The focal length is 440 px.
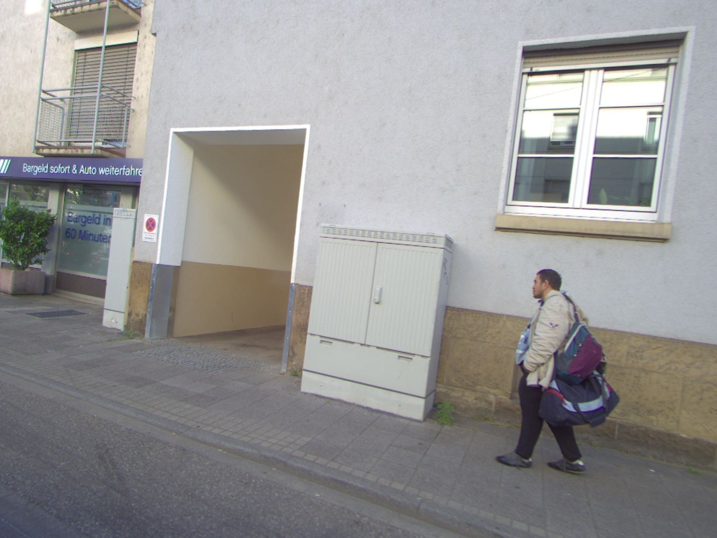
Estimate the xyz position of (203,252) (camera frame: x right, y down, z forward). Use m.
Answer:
(-2.66, -0.28, 7.44)

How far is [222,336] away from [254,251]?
6.21 feet

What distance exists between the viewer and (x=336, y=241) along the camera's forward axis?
16.0 feet

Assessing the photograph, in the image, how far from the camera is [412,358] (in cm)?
446

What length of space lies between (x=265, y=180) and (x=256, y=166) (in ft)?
1.43

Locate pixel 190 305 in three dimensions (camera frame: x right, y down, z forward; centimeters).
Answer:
(-283, 59, 726)

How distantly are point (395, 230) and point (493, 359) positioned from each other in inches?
65.6

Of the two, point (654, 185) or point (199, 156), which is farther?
point (199, 156)

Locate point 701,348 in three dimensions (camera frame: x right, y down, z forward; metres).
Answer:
(3.06, 0.68, 4.12)

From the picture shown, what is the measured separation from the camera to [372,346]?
4.66m

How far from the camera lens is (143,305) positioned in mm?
6576

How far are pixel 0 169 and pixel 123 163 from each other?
3835mm

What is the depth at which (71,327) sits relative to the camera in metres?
6.67

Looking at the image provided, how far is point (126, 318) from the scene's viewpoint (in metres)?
6.73

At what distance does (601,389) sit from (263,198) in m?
7.14

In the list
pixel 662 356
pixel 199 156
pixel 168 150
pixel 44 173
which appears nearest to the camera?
pixel 662 356

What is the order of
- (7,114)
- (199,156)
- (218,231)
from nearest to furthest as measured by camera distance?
(199,156) < (218,231) < (7,114)

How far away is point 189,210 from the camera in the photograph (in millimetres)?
7072

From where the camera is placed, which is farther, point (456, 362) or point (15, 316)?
point (15, 316)

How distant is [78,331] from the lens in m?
6.57

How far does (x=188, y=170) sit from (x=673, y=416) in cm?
678

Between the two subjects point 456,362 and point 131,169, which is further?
point 131,169

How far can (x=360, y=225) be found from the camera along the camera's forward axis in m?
5.39
